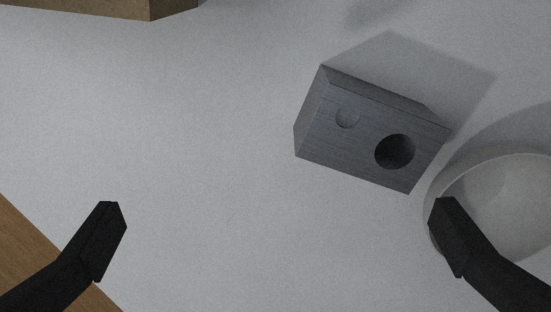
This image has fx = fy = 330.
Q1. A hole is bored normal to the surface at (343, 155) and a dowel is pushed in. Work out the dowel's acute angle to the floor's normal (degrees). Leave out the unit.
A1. 0

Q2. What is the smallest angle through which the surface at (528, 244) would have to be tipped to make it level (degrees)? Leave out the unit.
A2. 80

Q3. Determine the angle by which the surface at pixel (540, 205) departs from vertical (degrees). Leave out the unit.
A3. 28

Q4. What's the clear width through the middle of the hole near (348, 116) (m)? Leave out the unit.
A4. 0.014

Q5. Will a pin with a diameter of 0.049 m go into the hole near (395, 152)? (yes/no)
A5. No.

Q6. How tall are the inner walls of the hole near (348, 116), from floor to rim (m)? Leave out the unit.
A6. 0.003

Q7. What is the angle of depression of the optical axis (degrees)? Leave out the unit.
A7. 62

